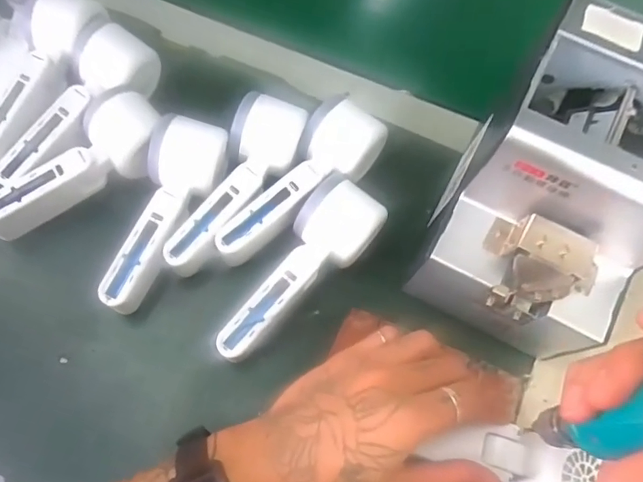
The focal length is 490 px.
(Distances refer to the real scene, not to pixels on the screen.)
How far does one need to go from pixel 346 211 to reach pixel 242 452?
0.609 ft

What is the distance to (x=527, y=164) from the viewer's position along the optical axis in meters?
0.31

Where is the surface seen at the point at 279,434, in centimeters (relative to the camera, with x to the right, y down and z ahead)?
(-2.6, 11.6, 27.9)

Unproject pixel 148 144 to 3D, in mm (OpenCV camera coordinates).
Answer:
(-135, -73, 374)

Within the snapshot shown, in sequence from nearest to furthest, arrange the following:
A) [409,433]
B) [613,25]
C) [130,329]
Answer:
[409,433], [613,25], [130,329]

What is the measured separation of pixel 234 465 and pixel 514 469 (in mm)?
178

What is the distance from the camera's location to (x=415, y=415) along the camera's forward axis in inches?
10.46

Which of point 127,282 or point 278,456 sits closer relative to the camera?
point 278,456

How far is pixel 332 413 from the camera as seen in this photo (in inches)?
10.78

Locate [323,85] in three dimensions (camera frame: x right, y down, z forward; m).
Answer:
(-0.001, -0.142, 0.478)

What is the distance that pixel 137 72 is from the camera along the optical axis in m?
0.41

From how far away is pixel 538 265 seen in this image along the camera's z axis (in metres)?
0.32

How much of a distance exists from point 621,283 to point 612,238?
3.0cm

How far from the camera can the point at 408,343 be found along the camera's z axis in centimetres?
31.4

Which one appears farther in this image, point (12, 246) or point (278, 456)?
point (12, 246)

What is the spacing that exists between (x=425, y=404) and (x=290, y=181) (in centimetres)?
19.8

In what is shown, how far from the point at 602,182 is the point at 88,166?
1.148 ft

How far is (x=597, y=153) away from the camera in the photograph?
30.3 centimetres

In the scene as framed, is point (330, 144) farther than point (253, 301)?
Yes

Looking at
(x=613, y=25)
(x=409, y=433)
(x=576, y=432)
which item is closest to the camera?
(x=576, y=432)

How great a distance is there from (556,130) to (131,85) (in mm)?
312

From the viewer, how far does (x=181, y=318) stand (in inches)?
15.48

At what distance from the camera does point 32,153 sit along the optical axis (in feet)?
1.22
